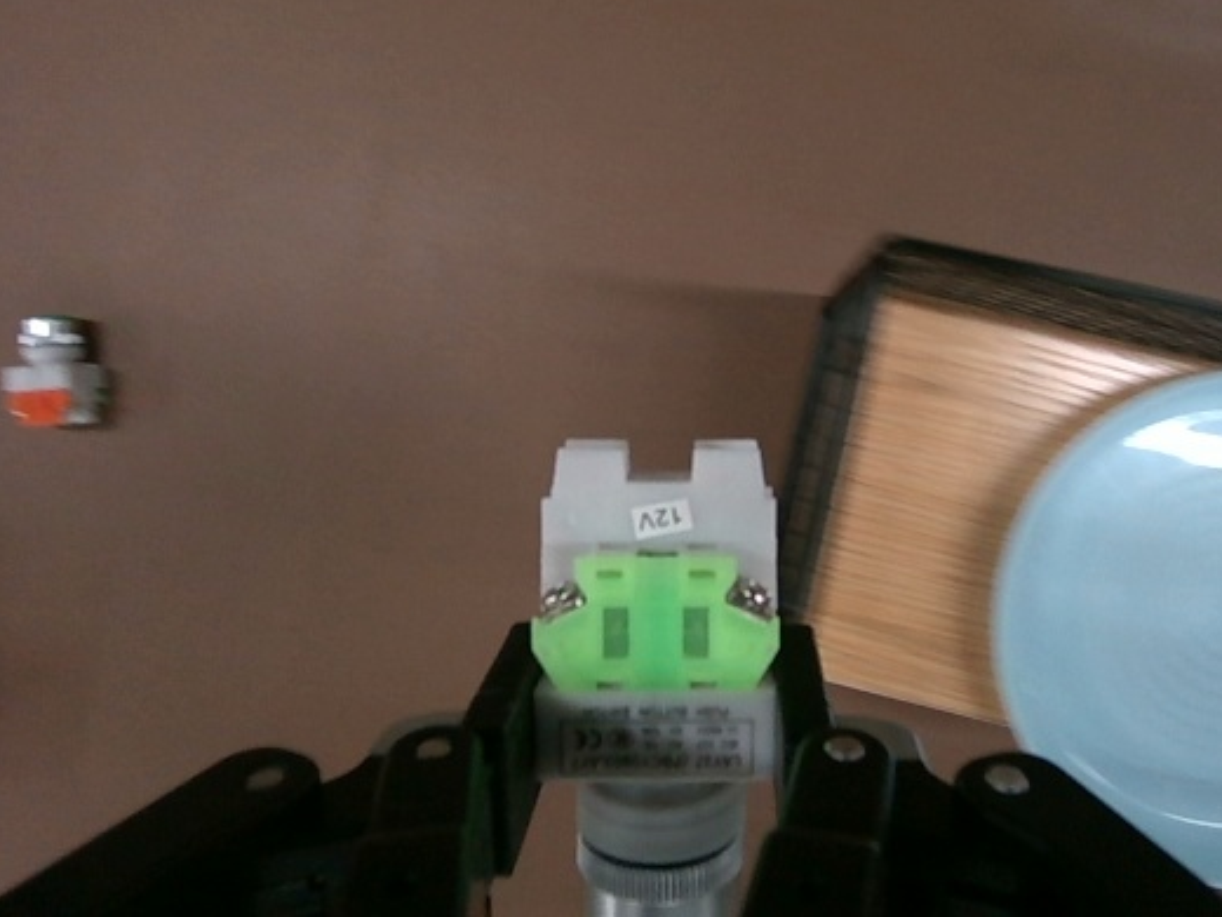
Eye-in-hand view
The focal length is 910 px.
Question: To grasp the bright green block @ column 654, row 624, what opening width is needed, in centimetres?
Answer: Approximately 2.1 centimetres.

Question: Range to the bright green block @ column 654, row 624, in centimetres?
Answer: I'd estimate 14.2 centimetres.

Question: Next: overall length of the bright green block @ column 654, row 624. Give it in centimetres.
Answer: Maybe 3.8 centimetres.

